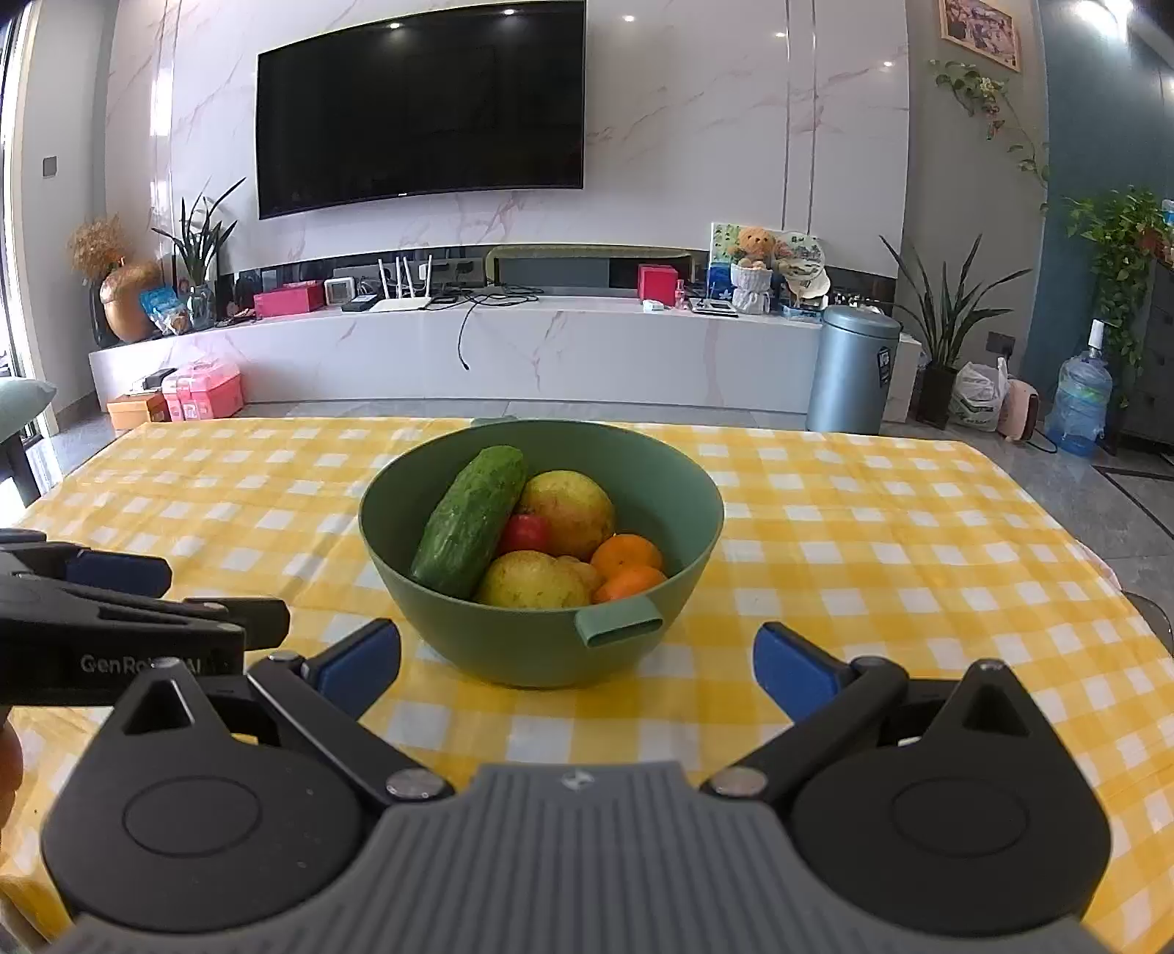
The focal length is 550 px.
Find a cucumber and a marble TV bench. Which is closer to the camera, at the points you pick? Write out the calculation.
Cucumber: pixel (470, 521), depth ~ 27.8 cm
Marble TV bench: pixel (514, 352), depth ~ 171.6 cm
Depths: 27.8 < 171.6
Closer: cucumber
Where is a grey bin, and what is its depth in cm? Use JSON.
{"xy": [852, 367], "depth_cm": 144.0}
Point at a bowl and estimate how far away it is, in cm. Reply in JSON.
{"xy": [646, 506], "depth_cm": 36.4}
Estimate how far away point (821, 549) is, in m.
0.39
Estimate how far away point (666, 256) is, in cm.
179.1
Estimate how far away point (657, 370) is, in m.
1.73
